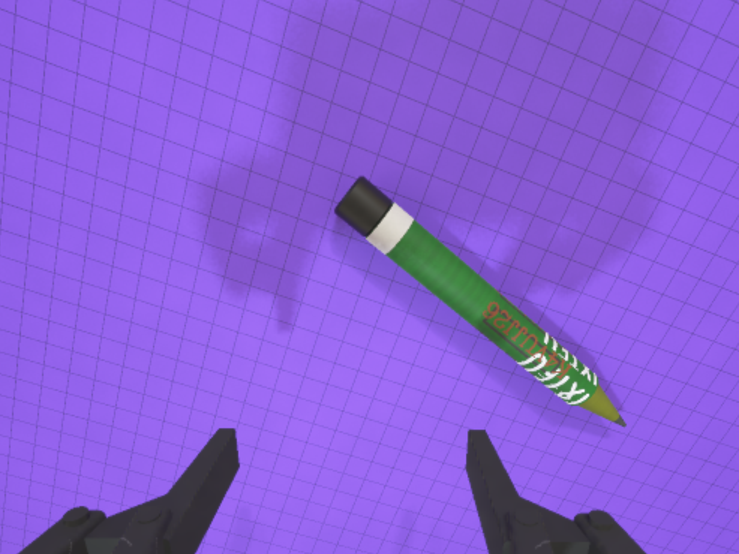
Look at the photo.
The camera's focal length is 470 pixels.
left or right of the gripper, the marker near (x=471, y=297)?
To grasp the marker near (x=471, y=297), the jaws have to slide right.

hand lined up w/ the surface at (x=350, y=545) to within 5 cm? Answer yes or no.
No.

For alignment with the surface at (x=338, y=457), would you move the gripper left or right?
Measured against the claw, the surface at (x=338, y=457) lies left.

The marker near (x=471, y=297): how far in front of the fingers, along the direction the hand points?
Looking down the gripper's axis, the fingertips are behind the marker near (x=471, y=297) by 1.6 in.

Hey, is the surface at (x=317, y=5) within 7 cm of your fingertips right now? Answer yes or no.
No.

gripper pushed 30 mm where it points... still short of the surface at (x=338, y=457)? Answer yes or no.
Yes.

